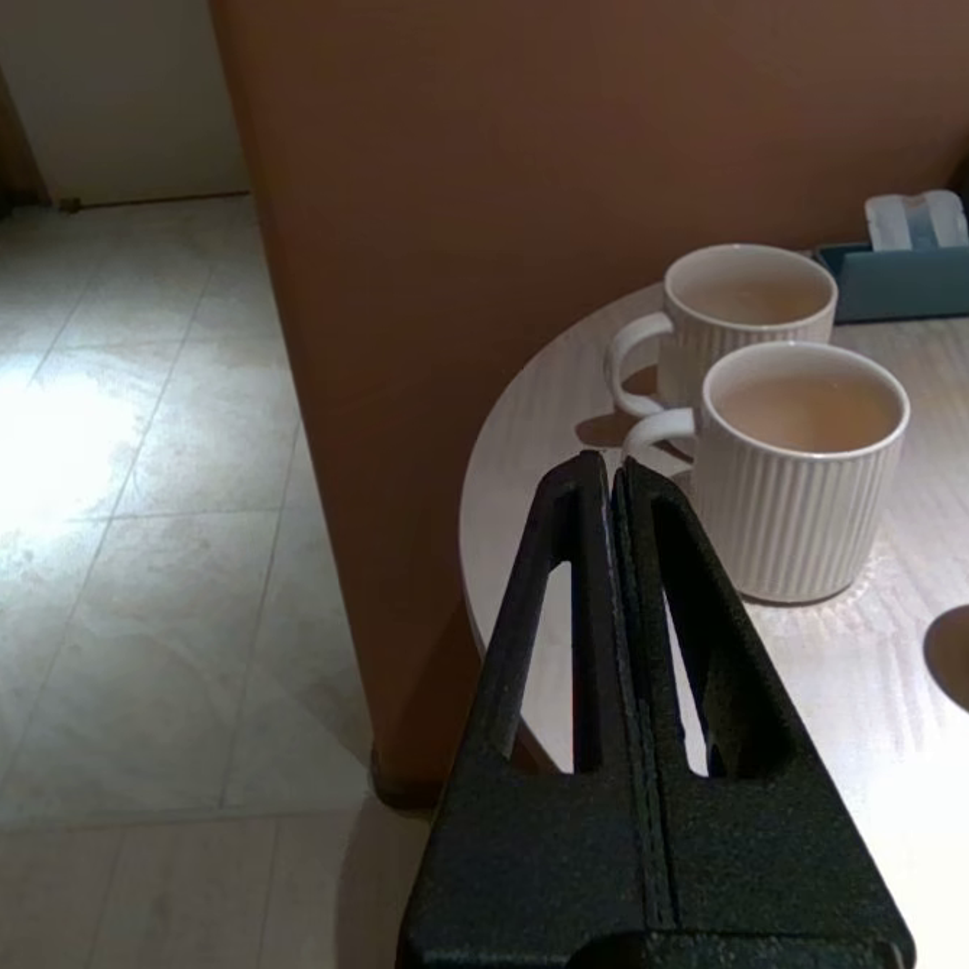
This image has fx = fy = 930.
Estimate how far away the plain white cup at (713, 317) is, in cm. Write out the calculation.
True span ~ 13.9 cm
Edges: (604, 368), (823, 267)
Span in pixels = sqrt((823 - 604)**2 + (368 - 267)**2) = 241 px
Distance from the camera = focal length * true span / span in pixels = 930 * 13.9 / 241 = 53.6 cm
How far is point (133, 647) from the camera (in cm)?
134.1
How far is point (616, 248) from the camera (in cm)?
72.9
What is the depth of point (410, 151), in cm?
66.8
